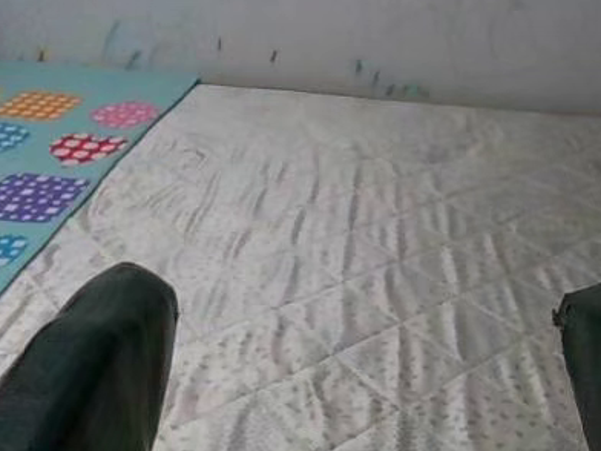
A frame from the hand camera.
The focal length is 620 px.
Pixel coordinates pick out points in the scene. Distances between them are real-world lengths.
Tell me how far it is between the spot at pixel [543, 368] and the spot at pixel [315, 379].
240 mm
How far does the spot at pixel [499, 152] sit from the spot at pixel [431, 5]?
372 mm
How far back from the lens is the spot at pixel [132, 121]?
1188 mm
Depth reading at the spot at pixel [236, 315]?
698 mm
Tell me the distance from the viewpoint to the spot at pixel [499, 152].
1139 mm
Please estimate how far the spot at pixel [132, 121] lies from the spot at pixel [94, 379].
1177 mm
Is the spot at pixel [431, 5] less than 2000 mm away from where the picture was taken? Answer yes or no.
yes
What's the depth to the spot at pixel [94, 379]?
66 mm
